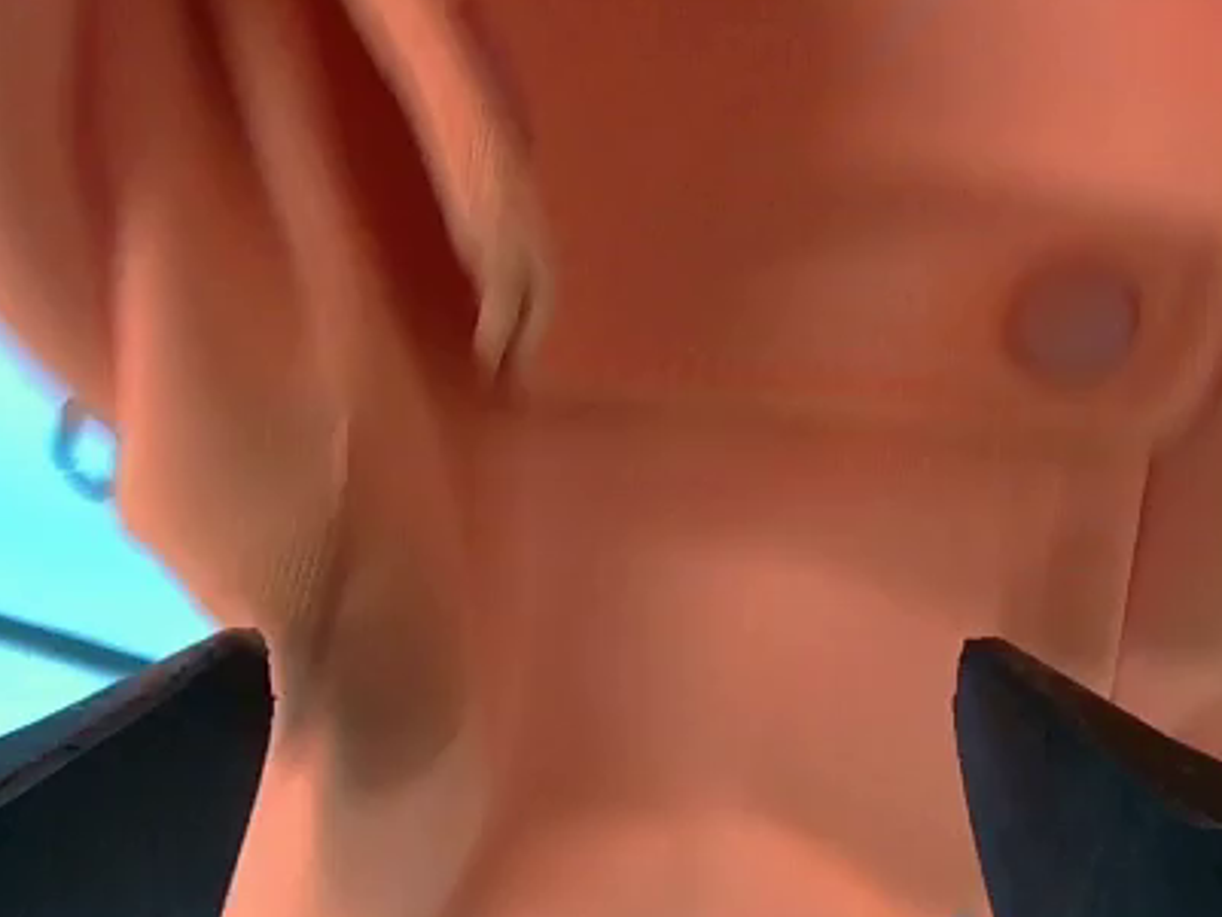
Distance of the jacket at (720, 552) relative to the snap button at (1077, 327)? 2.6 in
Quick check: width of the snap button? 0.6 in
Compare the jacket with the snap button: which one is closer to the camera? the snap button
